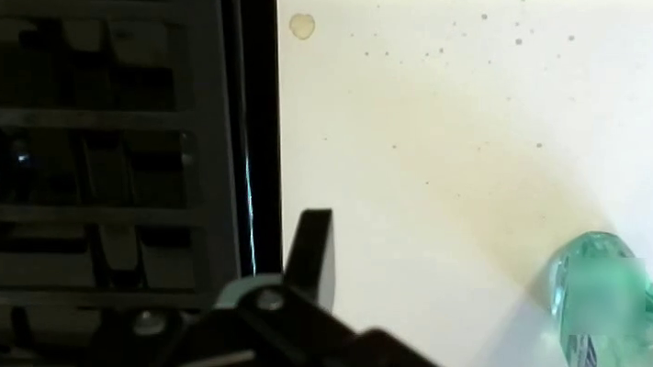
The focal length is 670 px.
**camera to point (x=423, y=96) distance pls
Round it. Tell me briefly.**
About 34 cm from the camera.

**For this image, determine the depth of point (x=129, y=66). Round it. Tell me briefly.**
The camera is 35 cm from point (x=129, y=66).

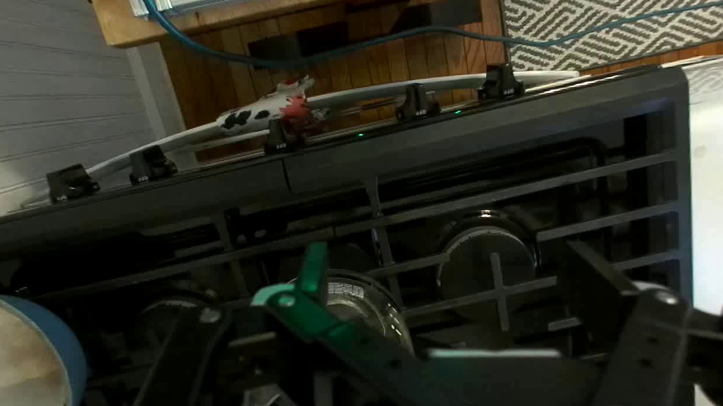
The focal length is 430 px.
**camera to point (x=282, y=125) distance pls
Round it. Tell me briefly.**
About 49 cm from the camera.

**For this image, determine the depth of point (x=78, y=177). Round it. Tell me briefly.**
The camera is 46 cm from point (x=78, y=177).

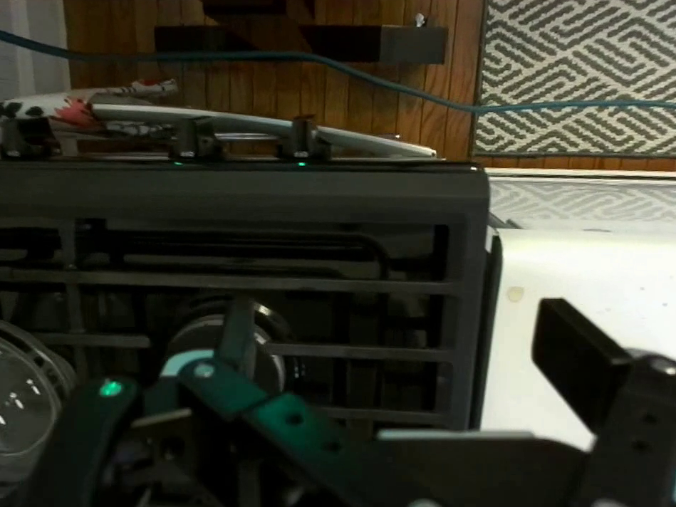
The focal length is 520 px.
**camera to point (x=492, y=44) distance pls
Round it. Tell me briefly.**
About 128 cm from the camera.

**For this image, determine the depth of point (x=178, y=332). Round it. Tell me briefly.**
The camera is 43 cm from point (x=178, y=332).

